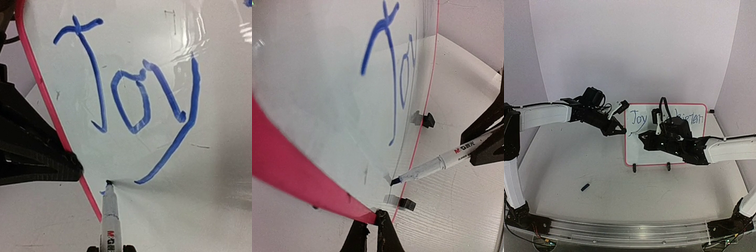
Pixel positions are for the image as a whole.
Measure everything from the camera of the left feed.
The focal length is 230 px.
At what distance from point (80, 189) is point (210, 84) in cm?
32.4

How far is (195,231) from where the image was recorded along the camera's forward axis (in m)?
0.131

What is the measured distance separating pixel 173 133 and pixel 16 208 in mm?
409

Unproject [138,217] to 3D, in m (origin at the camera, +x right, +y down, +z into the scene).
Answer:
(0.010, 0.064, 0.152)

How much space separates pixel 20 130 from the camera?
13.7 centimetres

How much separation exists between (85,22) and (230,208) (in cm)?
11.3

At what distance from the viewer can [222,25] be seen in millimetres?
68

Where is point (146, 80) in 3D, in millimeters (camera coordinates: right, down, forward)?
(8, -19, 92)

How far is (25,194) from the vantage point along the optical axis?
16.13 inches

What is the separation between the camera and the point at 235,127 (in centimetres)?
8.4

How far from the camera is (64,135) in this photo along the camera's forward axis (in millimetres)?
142

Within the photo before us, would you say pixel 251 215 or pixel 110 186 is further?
pixel 110 186

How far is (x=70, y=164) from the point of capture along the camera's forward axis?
14.8 centimetres

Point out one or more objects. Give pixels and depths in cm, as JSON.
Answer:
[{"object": "board", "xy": [164, 204], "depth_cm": 13.1}, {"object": "white marker", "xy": [110, 231], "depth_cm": 10.2}]

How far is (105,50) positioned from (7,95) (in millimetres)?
92

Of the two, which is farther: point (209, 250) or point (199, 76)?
point (209, 250)

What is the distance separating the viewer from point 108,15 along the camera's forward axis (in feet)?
0.277
